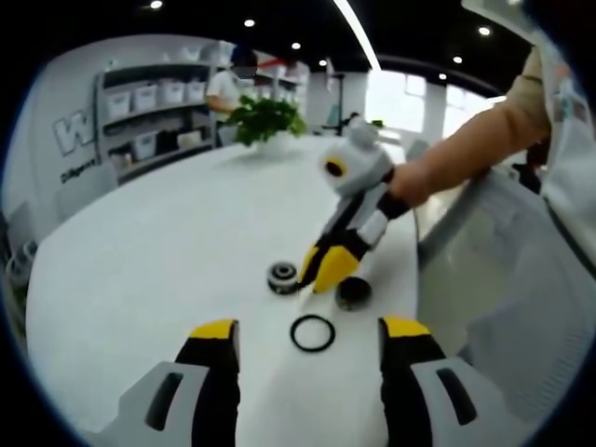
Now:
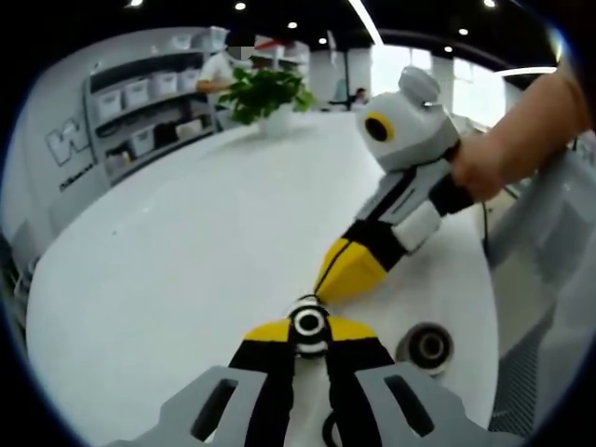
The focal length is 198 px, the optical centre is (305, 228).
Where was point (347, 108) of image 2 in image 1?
[339, 132]
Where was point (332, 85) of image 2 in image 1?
[327, 109]
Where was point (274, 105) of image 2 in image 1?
[271, 131]
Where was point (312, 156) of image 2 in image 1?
[299, 178]
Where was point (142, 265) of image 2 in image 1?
[168, 244]
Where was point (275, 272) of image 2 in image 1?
[267, 249]
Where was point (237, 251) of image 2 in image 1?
[242, 237]
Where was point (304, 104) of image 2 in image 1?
[297, 132]
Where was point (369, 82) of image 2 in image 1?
[363, 106]
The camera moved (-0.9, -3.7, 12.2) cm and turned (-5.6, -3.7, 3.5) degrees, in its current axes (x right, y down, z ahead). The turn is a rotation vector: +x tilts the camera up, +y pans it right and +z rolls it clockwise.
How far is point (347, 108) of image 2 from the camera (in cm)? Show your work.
Match in image 1: (339, 132)
Lens distortion: too large to triangulate
Estimated depth: about 170.7 cm
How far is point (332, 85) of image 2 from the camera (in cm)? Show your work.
Match in image 1: (327, 109)
Lens distortion: too large to triangulate
Estimated depth: about 359.2 cm
